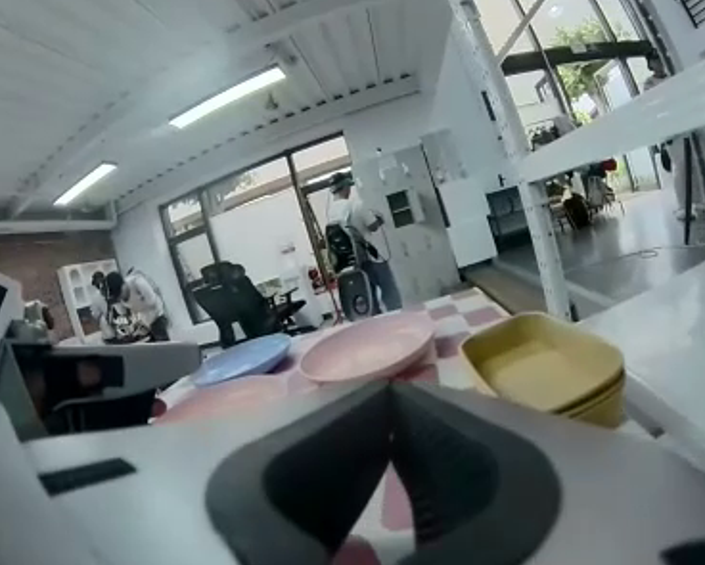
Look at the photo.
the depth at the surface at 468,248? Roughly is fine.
314 cm
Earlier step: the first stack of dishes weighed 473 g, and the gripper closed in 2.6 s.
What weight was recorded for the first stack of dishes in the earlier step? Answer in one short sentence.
The first stack of dishes weighed 473 g.
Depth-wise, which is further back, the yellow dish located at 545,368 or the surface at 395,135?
the surface at 395,135
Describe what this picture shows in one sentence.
A gripper's dark fingers point toward a table with colourful plates and dishes, in a bright workspace with people in the background.
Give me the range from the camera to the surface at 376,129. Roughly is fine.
351 cm
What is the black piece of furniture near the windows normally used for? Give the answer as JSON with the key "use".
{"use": "sitting on"}
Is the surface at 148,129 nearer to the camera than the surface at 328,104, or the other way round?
the surface at 148,129
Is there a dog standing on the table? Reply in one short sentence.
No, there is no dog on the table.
